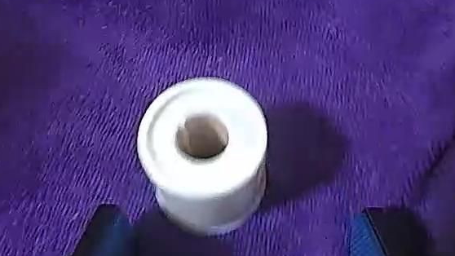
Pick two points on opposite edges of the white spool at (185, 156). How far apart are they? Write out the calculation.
True size ≈ 2.8 cm
Edges: (139, 156), (265, 156)
Apparent size = 265 - 139 = 126 px
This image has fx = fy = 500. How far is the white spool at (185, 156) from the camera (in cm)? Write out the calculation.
Depth = focal length × true size / apparent size = 500 × 2.8 / 126 = 11.1 cm
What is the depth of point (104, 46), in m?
0.15
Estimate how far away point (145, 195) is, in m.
0.13
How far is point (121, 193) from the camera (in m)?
0.13
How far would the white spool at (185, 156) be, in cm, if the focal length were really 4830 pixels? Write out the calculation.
Depth = focal length × true size / apparent size = 4830 × 2.8 / 126 = 107.3 cm
